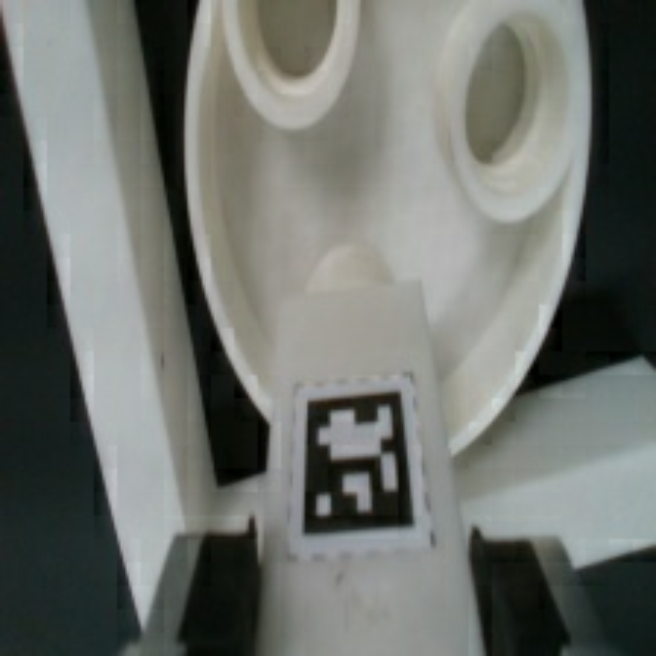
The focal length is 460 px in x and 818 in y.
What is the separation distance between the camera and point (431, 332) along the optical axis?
150 millimetres

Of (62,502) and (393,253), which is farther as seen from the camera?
(62,502)

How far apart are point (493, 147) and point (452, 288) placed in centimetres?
2.7

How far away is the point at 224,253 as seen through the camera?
140mm

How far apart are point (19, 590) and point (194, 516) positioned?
88 millimetres

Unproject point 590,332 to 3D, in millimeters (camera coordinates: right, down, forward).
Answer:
(87, 2, 156)

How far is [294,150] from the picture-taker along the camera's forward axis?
14.1cm

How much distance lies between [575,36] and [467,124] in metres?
0.031

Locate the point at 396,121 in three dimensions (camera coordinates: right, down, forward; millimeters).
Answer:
(19, -34, 140)

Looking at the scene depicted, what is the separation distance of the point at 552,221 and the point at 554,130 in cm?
1.5

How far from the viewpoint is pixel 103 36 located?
115 mm

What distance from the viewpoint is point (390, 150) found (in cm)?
14.1

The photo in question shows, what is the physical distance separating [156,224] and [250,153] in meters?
0.030

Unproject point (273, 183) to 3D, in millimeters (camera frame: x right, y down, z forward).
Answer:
(-18, -24, 142)

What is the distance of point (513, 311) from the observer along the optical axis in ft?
0.469

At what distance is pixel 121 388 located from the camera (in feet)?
0.414

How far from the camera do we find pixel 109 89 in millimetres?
116

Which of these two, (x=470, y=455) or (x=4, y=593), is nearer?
(x=470, y=455)

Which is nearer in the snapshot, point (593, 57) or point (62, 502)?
point (593, 57)

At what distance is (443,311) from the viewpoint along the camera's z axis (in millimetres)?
149
